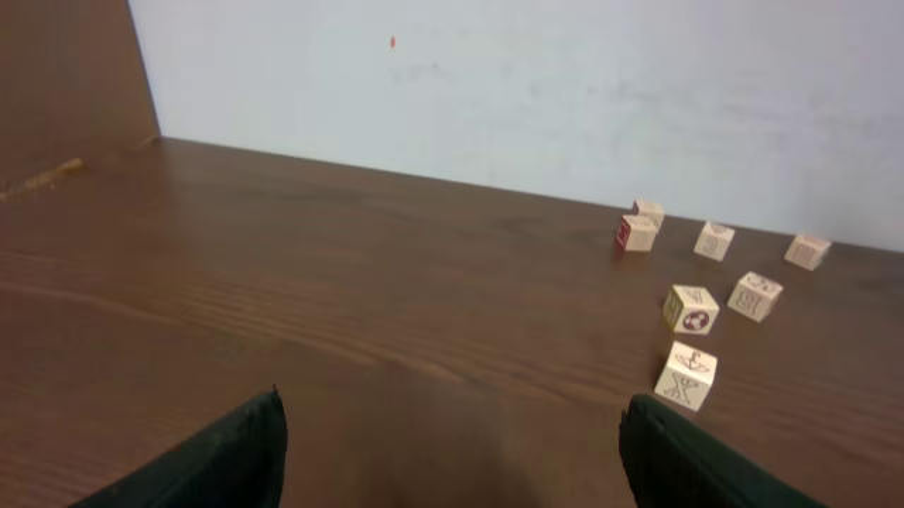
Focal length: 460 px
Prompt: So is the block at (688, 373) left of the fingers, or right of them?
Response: right

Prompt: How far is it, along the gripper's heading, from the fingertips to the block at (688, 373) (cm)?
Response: about 17.0 cm

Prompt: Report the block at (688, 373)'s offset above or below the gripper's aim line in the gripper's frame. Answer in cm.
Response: 13.4 cm down

